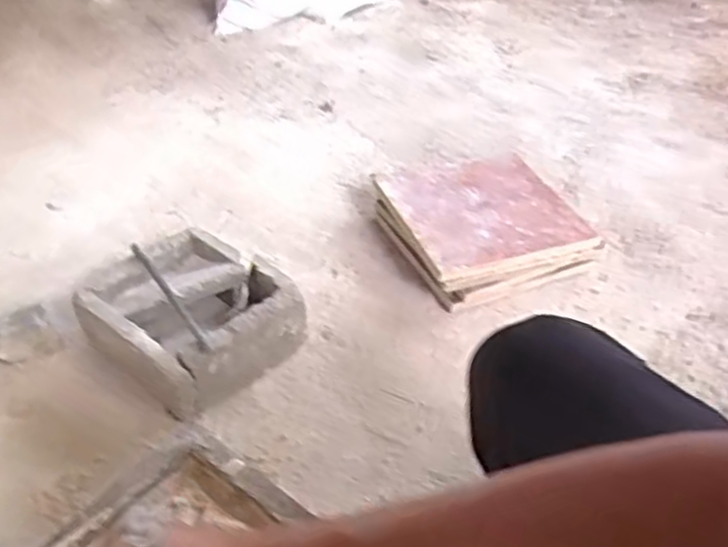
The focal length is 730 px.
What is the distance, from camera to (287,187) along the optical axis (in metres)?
1.176

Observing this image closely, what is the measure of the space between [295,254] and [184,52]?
661 mm

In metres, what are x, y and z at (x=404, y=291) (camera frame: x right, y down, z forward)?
(0.056, 0.025, 0.999)

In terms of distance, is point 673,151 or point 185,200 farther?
point 673,151

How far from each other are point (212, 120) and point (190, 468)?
2.541 feet

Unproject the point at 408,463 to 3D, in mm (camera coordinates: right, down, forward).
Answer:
(51, 215, 824)

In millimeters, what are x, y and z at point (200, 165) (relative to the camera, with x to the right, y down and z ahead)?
(-266, -176, 1184)

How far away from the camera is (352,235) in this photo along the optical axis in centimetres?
109.2

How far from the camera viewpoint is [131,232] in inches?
42.82

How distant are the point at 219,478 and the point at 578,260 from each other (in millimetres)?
600

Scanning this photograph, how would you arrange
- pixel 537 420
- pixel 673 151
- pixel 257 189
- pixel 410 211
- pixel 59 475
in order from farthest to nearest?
pixel 673 151, pixel 257 189, pixel 410 211, pixel 59 475, pixel 537 420

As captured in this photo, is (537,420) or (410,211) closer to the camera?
(537,420)

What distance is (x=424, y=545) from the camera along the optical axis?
0.357 meters

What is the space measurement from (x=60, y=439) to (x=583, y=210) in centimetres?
82.1

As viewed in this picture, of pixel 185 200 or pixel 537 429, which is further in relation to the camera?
pixel 185 200

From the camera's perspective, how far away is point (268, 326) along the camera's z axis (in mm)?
863

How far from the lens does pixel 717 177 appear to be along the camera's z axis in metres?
1.215

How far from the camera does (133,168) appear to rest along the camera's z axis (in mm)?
1180

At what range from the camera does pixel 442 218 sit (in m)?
1.022

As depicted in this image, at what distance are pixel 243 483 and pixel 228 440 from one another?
17.9cm

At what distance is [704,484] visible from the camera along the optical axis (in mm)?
309

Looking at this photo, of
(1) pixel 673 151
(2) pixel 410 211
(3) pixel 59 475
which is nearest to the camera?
(3) pixel 59 475

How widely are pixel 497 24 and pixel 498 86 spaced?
27.2cm
